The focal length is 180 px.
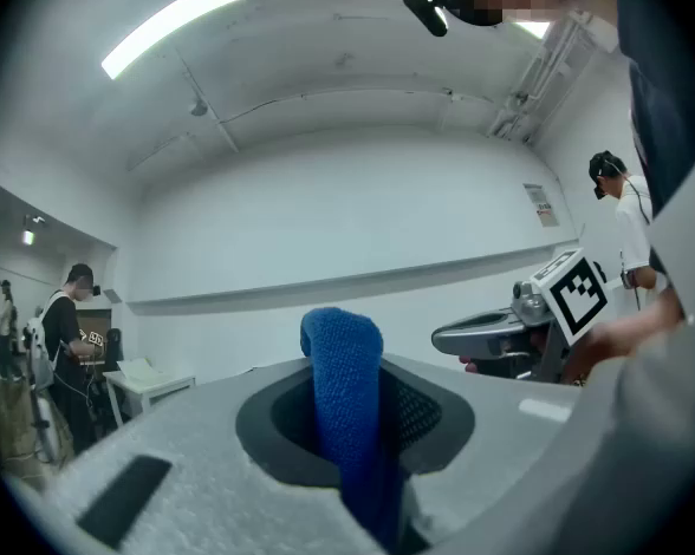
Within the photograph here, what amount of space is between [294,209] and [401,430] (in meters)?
1.537

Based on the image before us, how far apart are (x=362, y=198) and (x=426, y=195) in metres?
0.566

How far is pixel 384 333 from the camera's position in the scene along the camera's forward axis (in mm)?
1322

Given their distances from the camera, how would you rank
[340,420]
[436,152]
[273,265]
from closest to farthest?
[340,420], [273,265], [436,152]

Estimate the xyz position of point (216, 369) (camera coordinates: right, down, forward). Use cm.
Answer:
(-116.3, 83.2, 131.3)

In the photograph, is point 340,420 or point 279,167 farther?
point 279,167

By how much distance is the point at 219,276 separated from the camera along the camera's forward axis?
130.9 cm

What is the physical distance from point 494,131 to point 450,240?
2023 mm

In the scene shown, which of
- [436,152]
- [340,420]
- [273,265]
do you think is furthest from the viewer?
[436,152]

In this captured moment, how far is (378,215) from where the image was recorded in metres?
1.350

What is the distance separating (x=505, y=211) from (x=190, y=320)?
3.256 meters

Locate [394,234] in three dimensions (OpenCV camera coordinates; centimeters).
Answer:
(35.7, -32.9, 131.3)

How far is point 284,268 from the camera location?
1293mm

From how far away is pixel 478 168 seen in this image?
4.774 ft

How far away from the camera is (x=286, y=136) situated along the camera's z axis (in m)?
1.598

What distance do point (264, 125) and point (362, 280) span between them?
1.880 m

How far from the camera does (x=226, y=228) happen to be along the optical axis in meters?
1.396

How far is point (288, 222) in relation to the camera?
1.368 meters

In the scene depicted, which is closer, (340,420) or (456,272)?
(340,420)

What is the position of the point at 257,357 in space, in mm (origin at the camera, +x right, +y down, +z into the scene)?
(-739, 661, 1325)

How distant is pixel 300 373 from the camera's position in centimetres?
7.9

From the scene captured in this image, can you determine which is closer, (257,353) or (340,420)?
(340,420)

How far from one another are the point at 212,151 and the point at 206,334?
2.014 m
